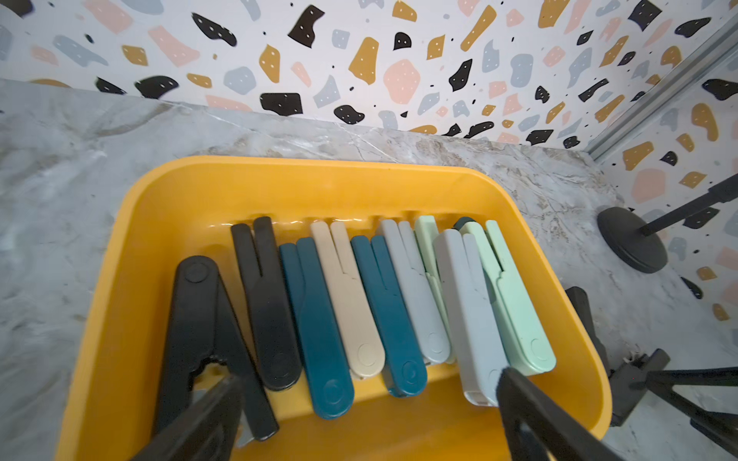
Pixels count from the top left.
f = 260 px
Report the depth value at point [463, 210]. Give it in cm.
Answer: 31.8 centimetres or so.
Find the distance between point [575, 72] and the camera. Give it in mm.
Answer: Looks like 419 millimetres.
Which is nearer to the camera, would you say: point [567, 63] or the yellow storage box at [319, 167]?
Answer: Closer: the yellow storage box at [319, 167]
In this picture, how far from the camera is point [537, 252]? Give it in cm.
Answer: 25.6 centimetres or so.
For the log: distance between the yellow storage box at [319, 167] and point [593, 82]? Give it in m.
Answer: Around 0.517 metres.
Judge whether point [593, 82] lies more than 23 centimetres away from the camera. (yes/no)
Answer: Yes
